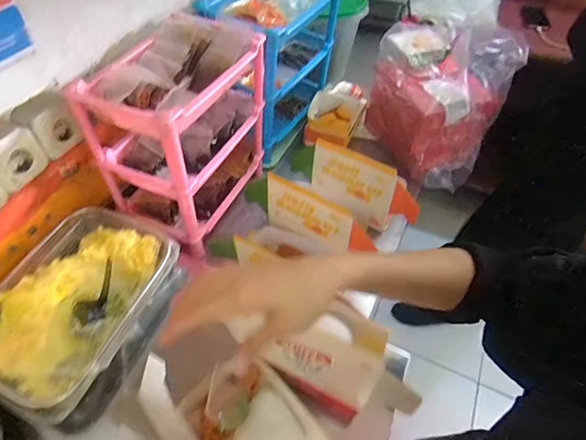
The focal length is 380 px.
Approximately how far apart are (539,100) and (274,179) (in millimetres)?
641

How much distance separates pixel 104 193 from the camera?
0.728 m

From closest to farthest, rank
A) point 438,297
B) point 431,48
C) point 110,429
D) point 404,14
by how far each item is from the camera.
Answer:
point 438,297 → point 110,429 → point 431,48 → point 404,14

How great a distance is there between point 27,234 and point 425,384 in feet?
2.487

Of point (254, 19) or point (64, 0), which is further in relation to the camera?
point (254, 19)

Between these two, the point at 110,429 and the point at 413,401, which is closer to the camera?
the point at 413,401

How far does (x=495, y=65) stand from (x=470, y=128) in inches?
5.17

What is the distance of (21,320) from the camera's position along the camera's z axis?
50.8 centimetres

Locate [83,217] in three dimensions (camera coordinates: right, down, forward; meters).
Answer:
(-0.362, -0.005, 0.626)

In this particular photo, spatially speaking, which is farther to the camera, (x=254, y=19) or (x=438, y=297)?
(x=254, y=19)

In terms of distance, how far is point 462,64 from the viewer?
907mm

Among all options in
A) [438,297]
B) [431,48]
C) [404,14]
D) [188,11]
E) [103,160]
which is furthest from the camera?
[404,14]

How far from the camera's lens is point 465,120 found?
840mm

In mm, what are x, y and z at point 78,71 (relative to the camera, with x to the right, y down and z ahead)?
(-372, -256, 626)

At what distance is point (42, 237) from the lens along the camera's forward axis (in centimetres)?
66.7

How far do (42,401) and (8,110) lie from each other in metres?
0.428

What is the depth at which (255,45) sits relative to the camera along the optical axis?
665 mm

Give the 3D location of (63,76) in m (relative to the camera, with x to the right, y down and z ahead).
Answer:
(-0.390, -0.245, 0.613)

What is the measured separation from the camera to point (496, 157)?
38.55 inches

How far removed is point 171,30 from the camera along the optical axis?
67.1 centimetres

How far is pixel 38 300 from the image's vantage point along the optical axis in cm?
52.5

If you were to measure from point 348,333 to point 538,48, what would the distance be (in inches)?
53.06

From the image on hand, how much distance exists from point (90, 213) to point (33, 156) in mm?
128
